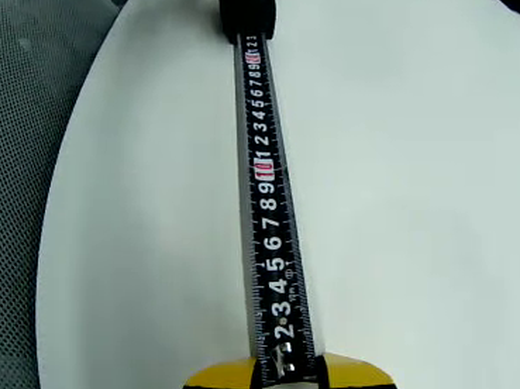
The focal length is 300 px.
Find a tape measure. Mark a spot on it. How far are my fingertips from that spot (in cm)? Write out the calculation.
Where the fingertips would meet: pixel (289, 354), depth ≈ 12.5 cm
Tape measure: pixel (274, 269), depth ≈ 13.3 cm
Forward = object depth − fingertip depth = 13.3 − 12.5 = 0.8 cm
Right of the fingertips ≈ -0.7 cm
Down from the fingertips ≈ -3.8 cm
Straight-line distance = √(forward² + right² + down²) = √(0.8² + (-0.7)² + (-3.8)²) = 3.9 cm
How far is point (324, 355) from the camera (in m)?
0.104
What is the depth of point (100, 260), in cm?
14.8
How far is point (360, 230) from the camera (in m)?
0.150
